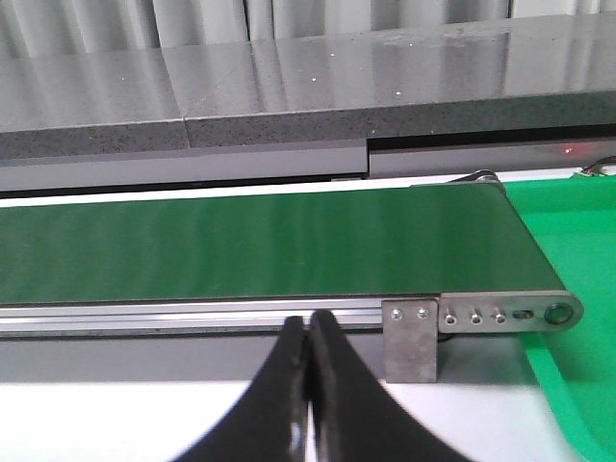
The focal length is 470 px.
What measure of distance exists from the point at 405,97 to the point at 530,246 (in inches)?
11.67

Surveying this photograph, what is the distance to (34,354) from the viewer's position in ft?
1.21

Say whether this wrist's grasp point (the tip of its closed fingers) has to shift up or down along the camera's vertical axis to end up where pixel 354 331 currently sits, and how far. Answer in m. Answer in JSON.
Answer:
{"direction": "down", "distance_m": 0.042}

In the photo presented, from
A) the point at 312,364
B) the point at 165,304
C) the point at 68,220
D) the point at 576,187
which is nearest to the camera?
the point at 312,364

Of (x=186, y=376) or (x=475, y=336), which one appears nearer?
(x=475, y=336)

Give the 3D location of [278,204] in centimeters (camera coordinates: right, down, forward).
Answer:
(-2.9, -1.4, 40.5)

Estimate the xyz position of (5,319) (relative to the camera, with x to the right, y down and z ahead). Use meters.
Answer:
(-0.204, 0.065, 0.317)

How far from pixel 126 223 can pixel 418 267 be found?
0.24m

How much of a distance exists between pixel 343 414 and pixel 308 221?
0.30 metres

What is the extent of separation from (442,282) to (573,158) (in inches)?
14.65

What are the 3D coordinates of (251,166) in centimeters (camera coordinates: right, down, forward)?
(-7.7, -7.1, 60.4)

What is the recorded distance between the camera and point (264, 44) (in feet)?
3.36

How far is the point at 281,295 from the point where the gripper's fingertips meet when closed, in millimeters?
182

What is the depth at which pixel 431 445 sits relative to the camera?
0.06 meters

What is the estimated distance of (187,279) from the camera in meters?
0.32

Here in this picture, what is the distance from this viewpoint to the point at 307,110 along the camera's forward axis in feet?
1.82

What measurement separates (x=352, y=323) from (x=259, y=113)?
337 millimetres

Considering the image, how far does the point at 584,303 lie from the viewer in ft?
1.16

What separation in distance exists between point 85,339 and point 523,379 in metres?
0.32

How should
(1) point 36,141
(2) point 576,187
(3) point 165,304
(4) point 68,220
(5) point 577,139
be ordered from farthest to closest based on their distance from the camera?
(1) point 36,141 > (5) point 577,139 > (2) point 576,187 > (4) point 68,220 > (3) point 165,304

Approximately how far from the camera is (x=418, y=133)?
0.55 metres

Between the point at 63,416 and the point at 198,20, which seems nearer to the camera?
the point at 63,416

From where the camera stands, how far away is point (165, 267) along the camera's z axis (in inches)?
13.28

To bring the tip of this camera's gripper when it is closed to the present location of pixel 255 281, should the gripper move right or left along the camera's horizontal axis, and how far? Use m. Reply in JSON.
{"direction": "left", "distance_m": 0.038}

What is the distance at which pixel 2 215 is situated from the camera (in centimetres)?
43.6

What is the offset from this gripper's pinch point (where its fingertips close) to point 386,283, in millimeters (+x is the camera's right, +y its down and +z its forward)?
(46, 7, 179)

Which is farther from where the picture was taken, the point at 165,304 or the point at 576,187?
the point at 576,187
